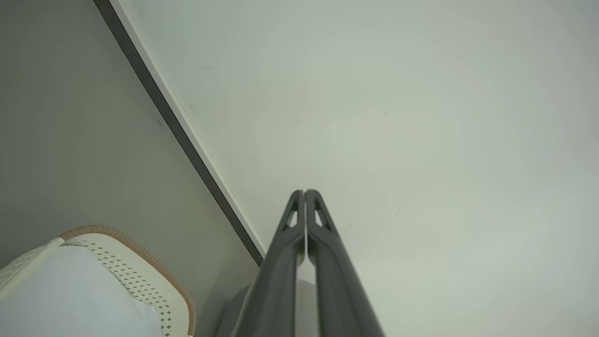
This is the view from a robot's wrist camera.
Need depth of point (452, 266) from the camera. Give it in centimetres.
85.9 cm

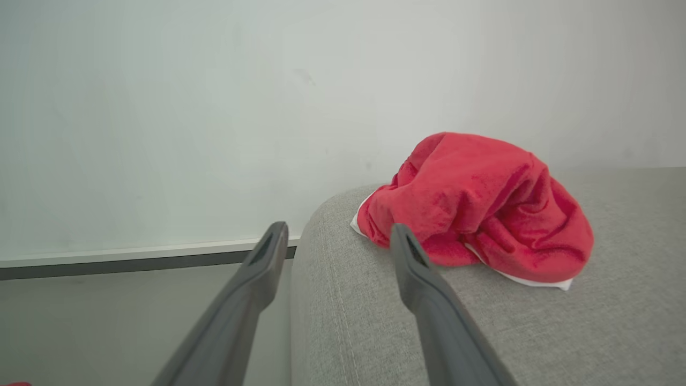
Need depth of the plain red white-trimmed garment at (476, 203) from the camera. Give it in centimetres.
14.7 cm

